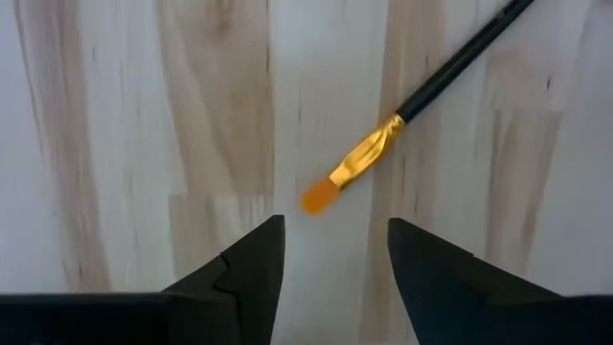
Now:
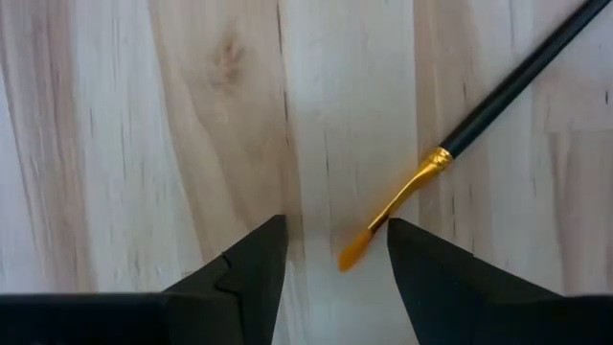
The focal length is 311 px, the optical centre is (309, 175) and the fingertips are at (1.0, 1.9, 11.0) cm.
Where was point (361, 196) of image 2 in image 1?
[325, 145]
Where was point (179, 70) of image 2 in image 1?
[175, 15]
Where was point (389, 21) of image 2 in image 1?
out of view
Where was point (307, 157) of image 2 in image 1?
[283, 108]
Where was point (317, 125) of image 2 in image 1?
[293, 78]
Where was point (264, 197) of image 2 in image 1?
[243, 139]
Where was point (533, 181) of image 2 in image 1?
[475, 149]
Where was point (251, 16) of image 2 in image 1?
out of view
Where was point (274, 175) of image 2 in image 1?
[253, 120]
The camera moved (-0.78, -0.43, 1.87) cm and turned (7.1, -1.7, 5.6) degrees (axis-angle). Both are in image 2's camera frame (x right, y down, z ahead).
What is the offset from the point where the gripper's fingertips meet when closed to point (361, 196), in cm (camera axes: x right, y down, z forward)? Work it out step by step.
In image 1: (325, 145)
Lens distortion: small
With the camera's turn undone = (325, 145) rotated by (-7.1, 1.7, -5.6) degrees = (333, 182)
Parallax in x = 333 − 361 = -28 px
Pixels from centre = 333 − 309 = 24 px
Depth = (focal length × move right − pixels from centre × move ahead) ÷ parallax = (311 × (-0.78) − 24 × 1.87) ÷ (-28) = (-242.58 − 44.88) ÷ (-28) = -287.46 ÷ (-28) = 10.3 cm
Right of the camera = (x − centre x) × depth ÷ focal length = (361 − 309) × 10.3 ÷ 311 = 1.7 cm
Down from the camera = (y − centre y) × depth ÷ focal length = (196 − 175) × 10.3 ÷ 311 = 0.7 cm
Offset = (right, down, depth) − fingertips = (1.7, 0.7, 10.3) − (1.0, 1.9, 11.0) = (0.7, -1.2, -0.7) cm
Between the fingers? maybe
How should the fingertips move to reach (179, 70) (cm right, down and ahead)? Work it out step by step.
In image 1: (175, 15)
Lens distortion: small
With the camera's turn undone = (175, 15) rotated by (-7.1, 1.7, -5.6) degrees = (180, 75)
Parallax in y = 75 − 70 = 5 px, too small to triangulate
Estimated depth ≈ 9.5 cm
Right of the camera = (x − centre x) × depth ÷ focal length = (179 − 309) × 9.5 ÷ 311 = -4.0 cm
Down from the camera = (y − centre y) × depth ÷ focal length = (70 − 175) × 9.5 ÷ 311 = -3.2 cm
Offset = (right, down, depth) − fingertips = (-4.0, -3.2, 9.5) − (1.0, 1.9, 11.0) = (-5.0, -5.1, -1.5) cm
Between the fingers? no
